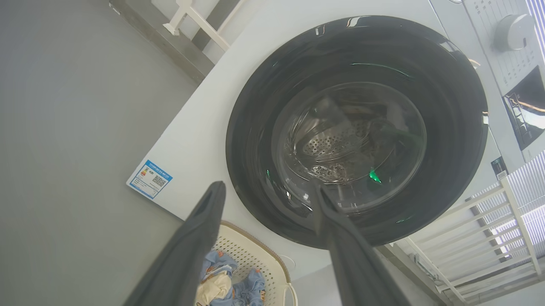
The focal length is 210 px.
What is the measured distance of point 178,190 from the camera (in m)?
0.509

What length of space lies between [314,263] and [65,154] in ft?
2.376

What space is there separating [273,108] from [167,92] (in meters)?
0.716

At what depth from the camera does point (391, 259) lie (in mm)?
1756

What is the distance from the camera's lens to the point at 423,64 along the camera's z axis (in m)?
0.306

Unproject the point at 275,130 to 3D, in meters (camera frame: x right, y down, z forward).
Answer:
(0.004, -0.069, 0.417)

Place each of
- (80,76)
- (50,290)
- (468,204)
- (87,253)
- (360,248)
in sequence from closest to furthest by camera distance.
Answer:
(360,248), (50,290), (87,253), (80,76), (468,204)

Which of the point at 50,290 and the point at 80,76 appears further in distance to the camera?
the point at 80,76

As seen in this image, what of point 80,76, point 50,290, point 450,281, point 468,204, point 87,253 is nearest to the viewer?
point 50,290

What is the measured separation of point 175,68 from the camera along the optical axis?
1047 mm

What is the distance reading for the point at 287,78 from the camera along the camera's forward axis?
341mm

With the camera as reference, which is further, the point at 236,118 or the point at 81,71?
the point at 81,71

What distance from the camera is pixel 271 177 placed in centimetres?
45.7

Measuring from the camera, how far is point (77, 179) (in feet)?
1.500

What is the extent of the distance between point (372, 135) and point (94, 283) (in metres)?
0.625

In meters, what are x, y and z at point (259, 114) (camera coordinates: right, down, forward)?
(-0.026, -0.091, 0.375)

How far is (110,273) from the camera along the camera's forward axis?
406 millimetres

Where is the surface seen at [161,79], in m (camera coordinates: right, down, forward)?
(-0.499, -0.383, 0.914)

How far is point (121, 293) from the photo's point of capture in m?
0.400

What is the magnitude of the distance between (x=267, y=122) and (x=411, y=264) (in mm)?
2227

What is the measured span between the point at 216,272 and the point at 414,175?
49.7 cm

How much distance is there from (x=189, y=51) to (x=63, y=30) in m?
0.524

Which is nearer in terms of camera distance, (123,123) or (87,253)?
(87,253)
